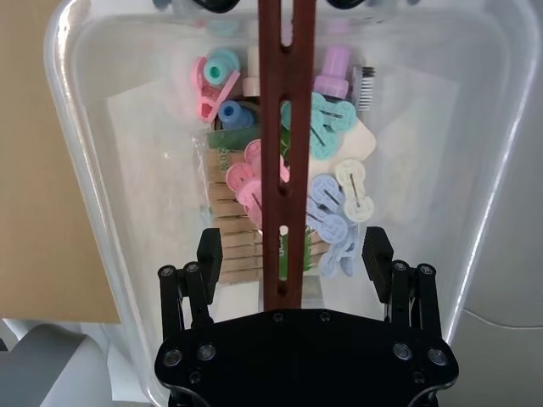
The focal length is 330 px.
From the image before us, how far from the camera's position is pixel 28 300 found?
453 mm

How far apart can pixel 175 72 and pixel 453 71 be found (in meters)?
0.243

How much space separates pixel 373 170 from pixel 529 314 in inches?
46.59

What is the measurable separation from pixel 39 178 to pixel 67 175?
0.033 metres

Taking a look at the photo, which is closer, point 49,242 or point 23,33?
point 23,33

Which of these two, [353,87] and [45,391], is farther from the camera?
[45,391]

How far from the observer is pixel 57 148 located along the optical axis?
1.150ft

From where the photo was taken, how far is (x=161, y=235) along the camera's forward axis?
372mm

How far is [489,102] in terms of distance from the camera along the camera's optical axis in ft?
0.976

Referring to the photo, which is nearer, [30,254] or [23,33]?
[23,33]

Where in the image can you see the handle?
(283, 102)

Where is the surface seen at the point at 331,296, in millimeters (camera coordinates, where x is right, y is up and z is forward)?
(68, -103, 370)

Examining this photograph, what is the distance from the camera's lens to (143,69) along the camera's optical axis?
292 millimetres

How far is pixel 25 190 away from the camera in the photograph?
0.375m

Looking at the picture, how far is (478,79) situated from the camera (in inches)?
11.43

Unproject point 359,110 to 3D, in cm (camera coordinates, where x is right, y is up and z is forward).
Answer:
(8.0, 8.3, 29.6)

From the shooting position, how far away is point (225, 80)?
28.2 centimetres

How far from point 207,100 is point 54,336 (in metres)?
0.468
